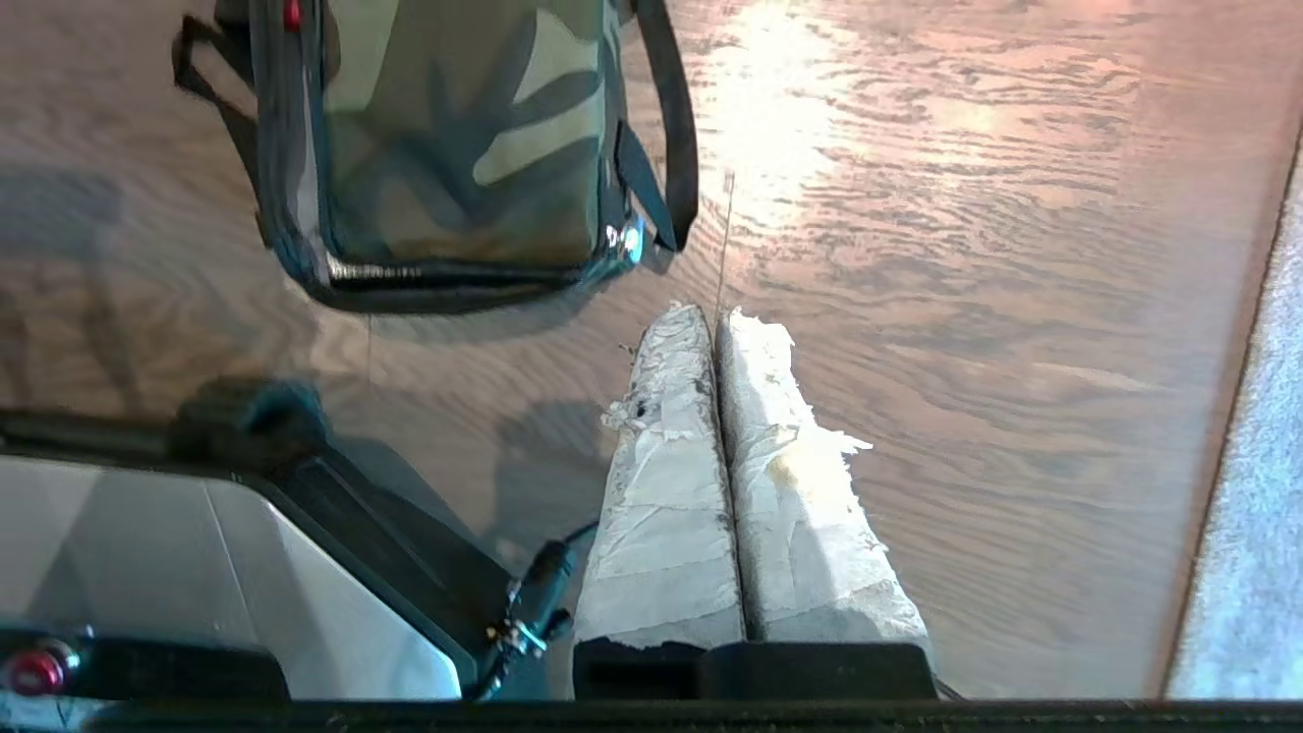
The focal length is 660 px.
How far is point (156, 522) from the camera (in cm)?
33.1
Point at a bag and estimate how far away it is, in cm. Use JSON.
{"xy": [441, 149], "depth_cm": 37.2}
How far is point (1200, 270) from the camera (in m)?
0.53
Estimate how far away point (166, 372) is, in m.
0.56
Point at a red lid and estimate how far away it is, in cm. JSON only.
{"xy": [47, 678], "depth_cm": 33.8}
